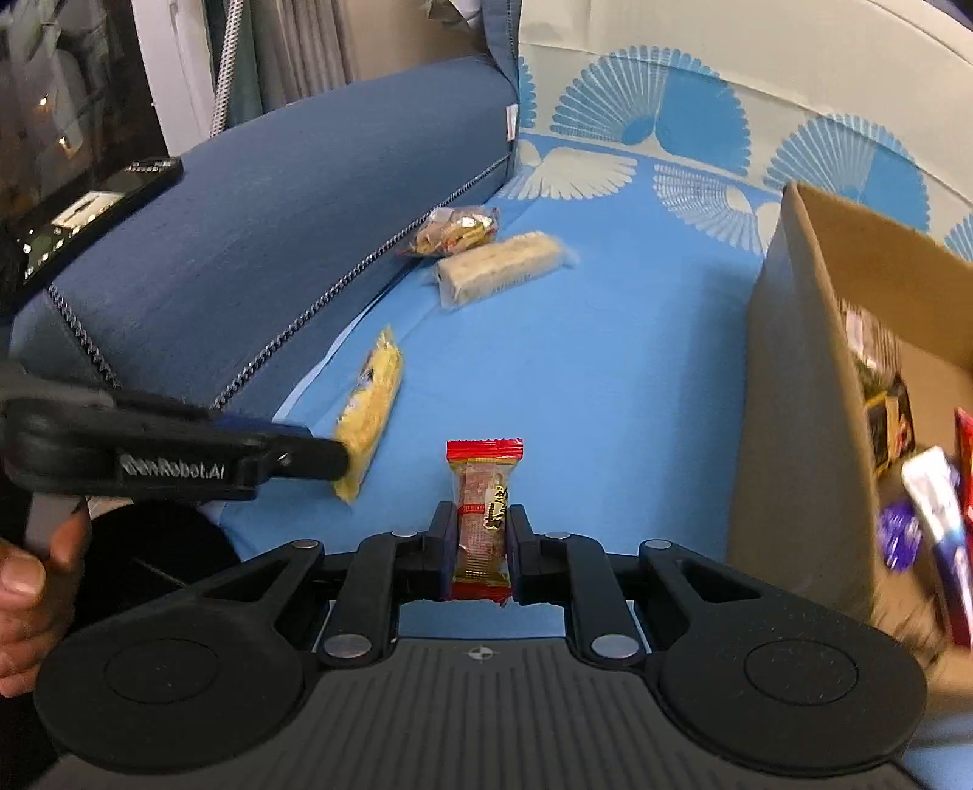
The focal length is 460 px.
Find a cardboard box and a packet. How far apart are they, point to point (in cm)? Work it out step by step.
Cardboard box: pixel (791, 389), depth ≈ 18.3 cm
Packet: pixel (371, 408), depth ≈ 26.5 cm
Offset across the image ≈ 21.5 cm
Depth offset = 26.5 - 18.3 = 8.2 cm
Straight-line distance = √(offset across the image² + depth offset²) = √(21.5² + 8.2²) = 23.0 cm
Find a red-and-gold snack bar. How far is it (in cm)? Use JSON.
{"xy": [484, 517], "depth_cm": 14.1}
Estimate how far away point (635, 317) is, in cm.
35.0
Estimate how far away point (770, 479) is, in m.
0.182
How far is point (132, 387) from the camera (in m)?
0.196
